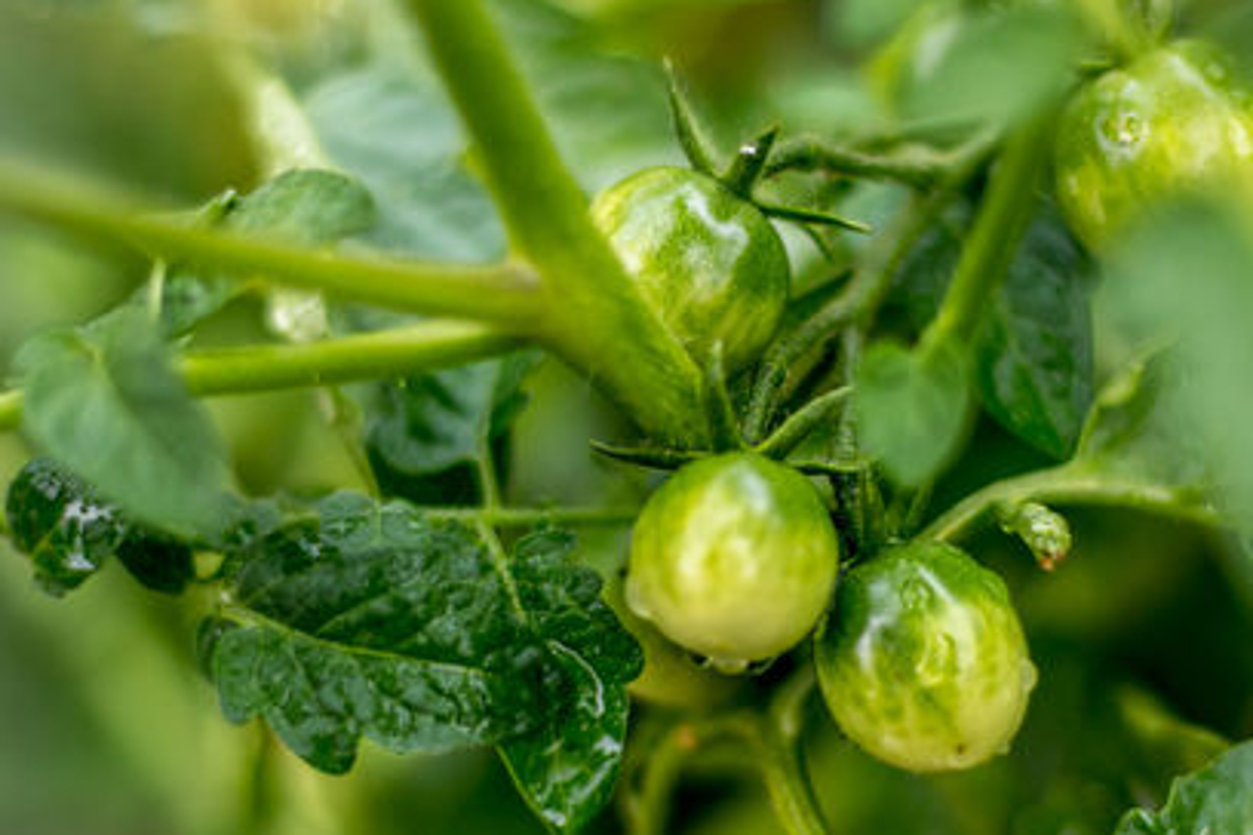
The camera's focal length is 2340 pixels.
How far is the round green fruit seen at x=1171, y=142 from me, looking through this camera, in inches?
10 in
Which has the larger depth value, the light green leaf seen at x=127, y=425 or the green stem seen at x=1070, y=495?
the green stem
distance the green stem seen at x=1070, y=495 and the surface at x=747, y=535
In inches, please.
2 in
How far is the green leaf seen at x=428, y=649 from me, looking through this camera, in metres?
0.26 m
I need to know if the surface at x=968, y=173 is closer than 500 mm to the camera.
yep
